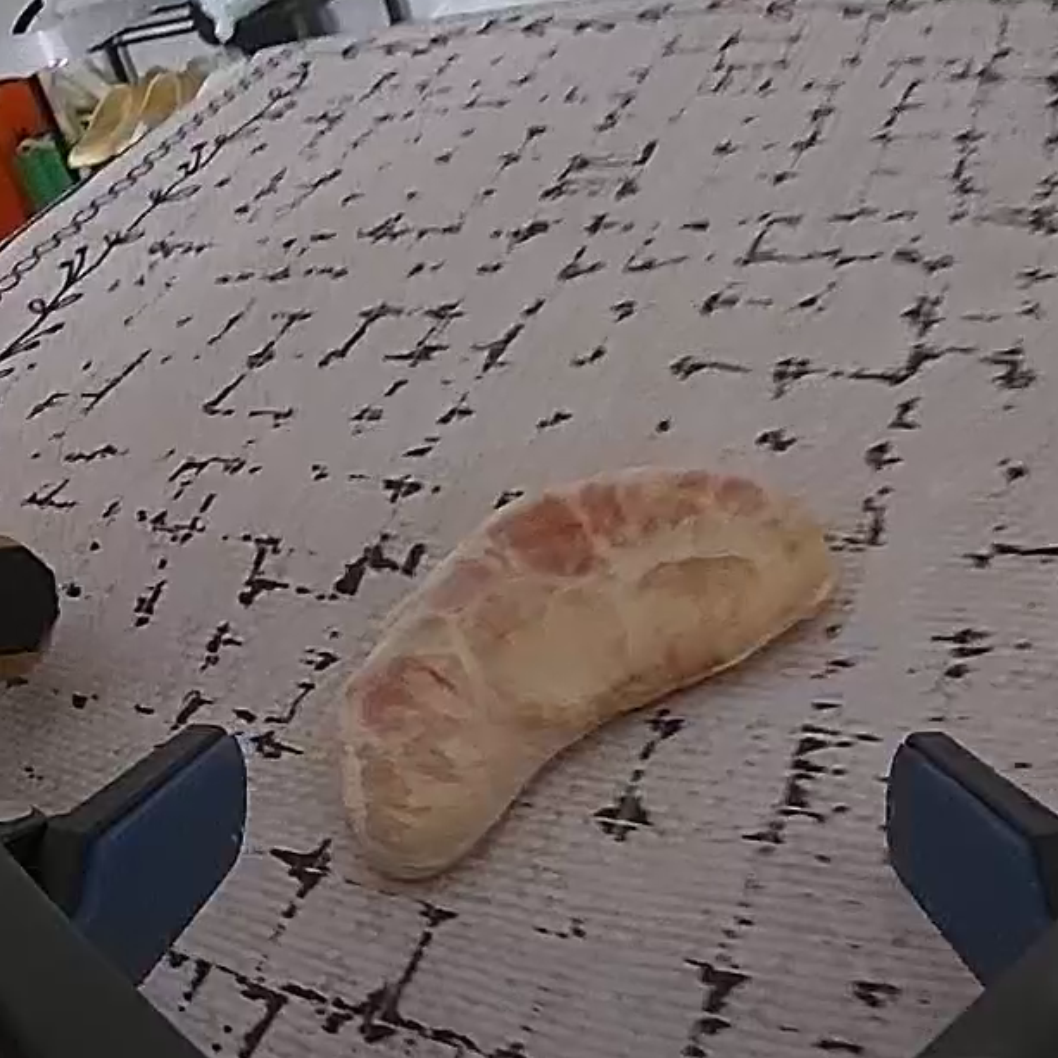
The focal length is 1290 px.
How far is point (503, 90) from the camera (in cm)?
42.2
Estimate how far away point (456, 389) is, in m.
0.277
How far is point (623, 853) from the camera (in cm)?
17.9
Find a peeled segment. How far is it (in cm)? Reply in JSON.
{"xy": [596, 596], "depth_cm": 20.2}
